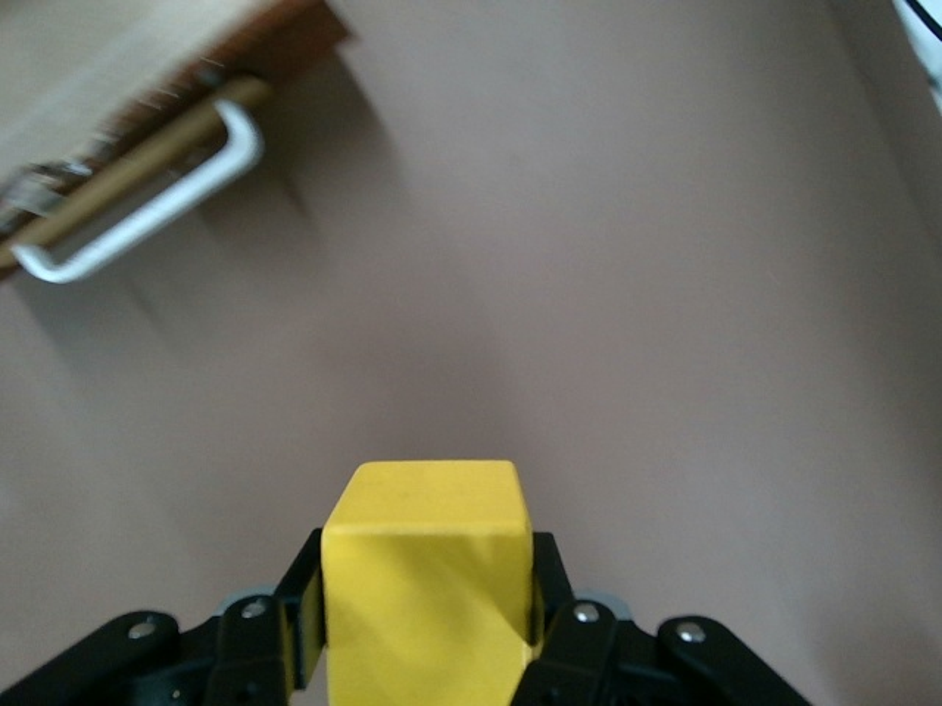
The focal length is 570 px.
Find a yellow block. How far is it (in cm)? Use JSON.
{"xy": [427, 543], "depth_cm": 13.5}
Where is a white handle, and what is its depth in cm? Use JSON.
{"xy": [240, 155], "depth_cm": 36.3}
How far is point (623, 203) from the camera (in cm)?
46.9
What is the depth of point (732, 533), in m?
0.507
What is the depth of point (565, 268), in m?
0.480
